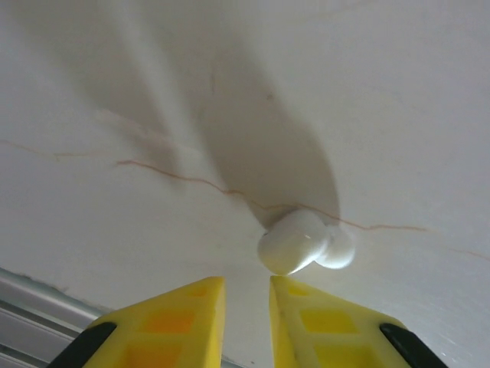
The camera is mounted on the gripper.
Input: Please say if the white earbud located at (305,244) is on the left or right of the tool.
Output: Should be right.
